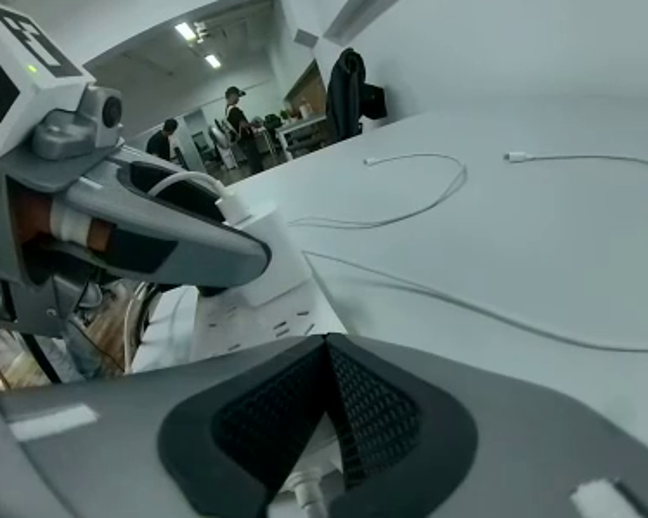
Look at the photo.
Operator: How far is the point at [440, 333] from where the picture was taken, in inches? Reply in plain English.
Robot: From the viewpoint of this photo, the point at [440, 333] is 5.6 inches away.
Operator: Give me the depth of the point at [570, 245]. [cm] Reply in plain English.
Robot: The range from the camera to the point at [570, 245] is 14.4 centimetres.
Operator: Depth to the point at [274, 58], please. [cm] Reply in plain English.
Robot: The range from the camera to the point at [274, 58] is 413.2 centimetres.
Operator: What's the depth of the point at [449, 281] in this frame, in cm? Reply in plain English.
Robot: The z-distance from the camera to the point at [449, 281] is 17.2 centimetres.
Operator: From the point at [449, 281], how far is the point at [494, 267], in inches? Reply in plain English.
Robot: distance from the point at [449, 281] to the point at [494, 267] is roughly 1.3 inches
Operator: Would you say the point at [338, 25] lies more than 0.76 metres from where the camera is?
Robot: yes
